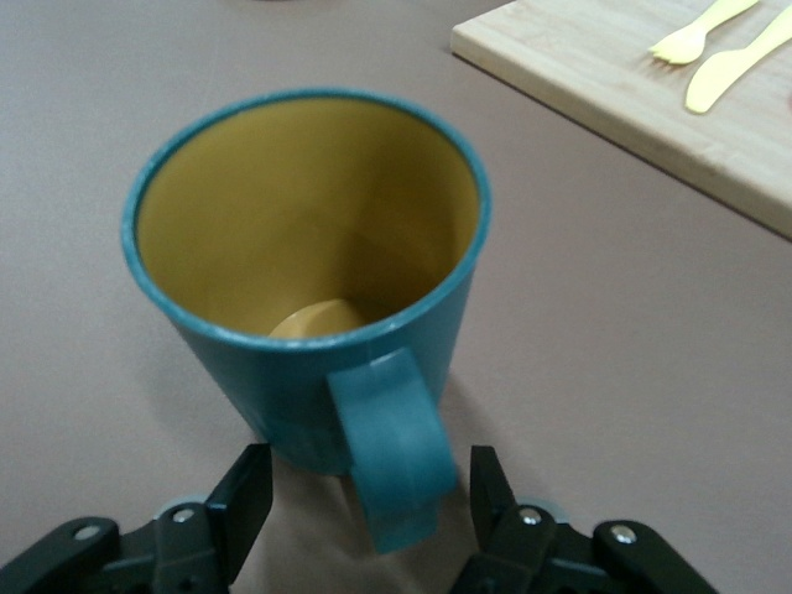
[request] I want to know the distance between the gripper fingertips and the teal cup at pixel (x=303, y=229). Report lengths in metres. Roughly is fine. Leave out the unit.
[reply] 0.09
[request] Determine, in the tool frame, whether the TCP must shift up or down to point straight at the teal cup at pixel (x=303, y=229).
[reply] up
